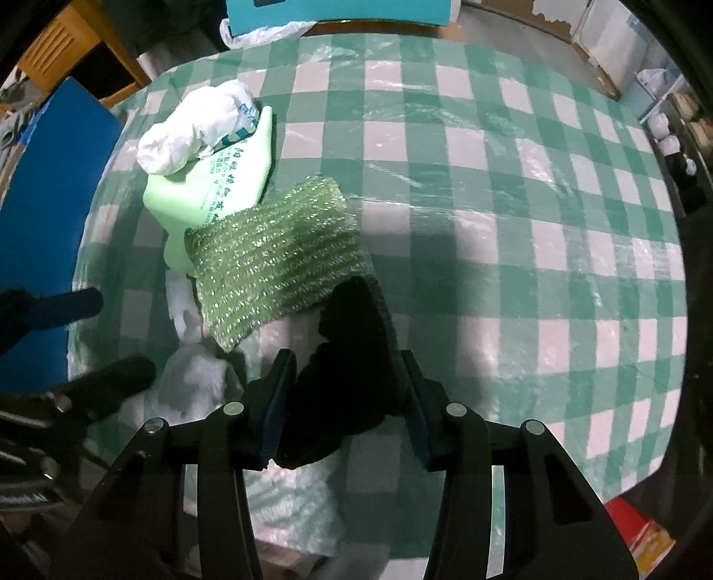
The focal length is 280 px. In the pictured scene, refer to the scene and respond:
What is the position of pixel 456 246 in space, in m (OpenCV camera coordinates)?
(0.069, -0.026, 0.159)

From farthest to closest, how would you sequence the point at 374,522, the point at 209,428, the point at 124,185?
the point at 124,185
the point at 374,522
the point at 209,428

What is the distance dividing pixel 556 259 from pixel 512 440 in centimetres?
14.4

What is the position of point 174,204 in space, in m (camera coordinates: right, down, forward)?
(-0.127, -0.063, 0.170)

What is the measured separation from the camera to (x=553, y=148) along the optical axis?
157 mm

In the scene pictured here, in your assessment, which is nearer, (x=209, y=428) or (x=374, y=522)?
(x=209, y=428)

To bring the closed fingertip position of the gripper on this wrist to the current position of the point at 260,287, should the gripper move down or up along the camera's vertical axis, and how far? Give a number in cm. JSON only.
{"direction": "up", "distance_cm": 3.7}

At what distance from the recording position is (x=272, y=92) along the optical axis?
0.182 metres

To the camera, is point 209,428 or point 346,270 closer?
point 209,428

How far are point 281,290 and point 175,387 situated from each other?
8.0cm

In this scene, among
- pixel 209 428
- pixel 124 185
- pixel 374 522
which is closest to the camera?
pixel 209 428

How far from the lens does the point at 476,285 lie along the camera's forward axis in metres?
0.154

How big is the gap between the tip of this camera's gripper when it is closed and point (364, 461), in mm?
60

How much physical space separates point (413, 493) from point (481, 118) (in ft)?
0.859

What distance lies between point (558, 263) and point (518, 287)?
0.134 feet

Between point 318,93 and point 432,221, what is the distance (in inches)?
5.40

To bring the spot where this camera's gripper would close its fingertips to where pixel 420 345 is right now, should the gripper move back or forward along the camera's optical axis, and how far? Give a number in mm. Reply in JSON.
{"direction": "forward", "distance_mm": 21}

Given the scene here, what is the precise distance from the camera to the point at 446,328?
15.1cm

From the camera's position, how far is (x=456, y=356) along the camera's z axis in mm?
147

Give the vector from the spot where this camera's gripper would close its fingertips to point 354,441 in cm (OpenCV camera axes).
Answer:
(0.4, 4.8, 0.6)

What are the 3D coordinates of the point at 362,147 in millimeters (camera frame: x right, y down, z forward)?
(12, -98, 173)

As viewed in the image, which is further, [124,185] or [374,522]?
[124,185]

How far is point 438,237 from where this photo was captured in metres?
0.161

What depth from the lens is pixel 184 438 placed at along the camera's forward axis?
0.208ft

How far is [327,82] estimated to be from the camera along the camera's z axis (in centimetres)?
17.8

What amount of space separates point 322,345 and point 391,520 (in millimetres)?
113

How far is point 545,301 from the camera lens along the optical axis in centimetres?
14.6
